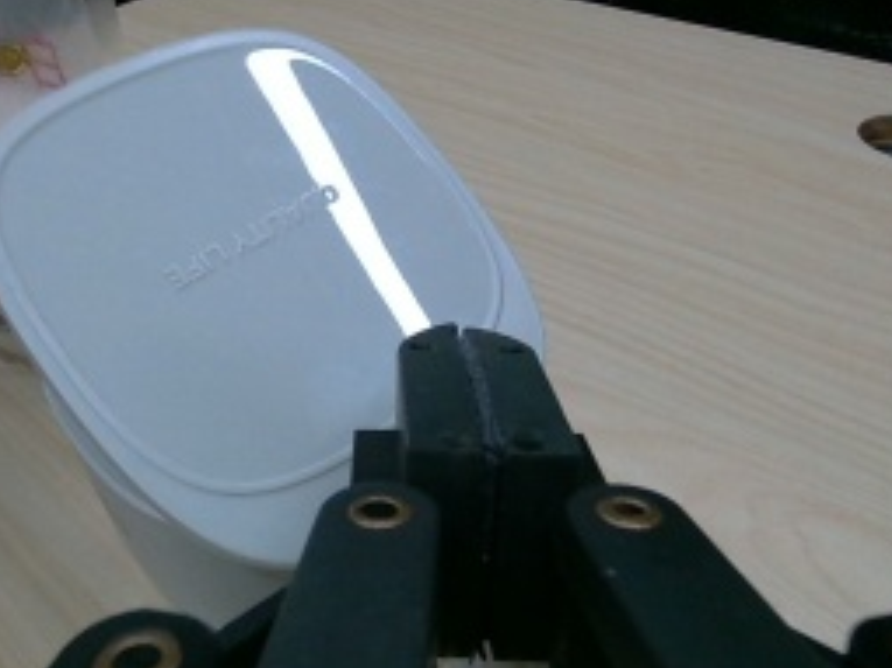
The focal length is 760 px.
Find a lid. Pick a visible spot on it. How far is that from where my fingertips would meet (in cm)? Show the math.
Where the fingertips would meet: at (454, 386), depth ~ 11.2 cm
Lid: at (232, 229), depth ~ 12.5 cm
Forward = object depth - fingertip depth = 12.5 - 11.2 = 1.3 cm
Right of the fingertips ~ -3.5 cm
Down from the fingertips ~ -2.5 cm
Straight-line distance = sqrt(forward**2 + right**2 + down**2) = sqrt(1.3**2 + (-3.5)**2 + (-2.5)**2) = 4.5 cm
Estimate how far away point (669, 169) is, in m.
0.373
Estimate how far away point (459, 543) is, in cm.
7.8
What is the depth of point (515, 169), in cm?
38.3
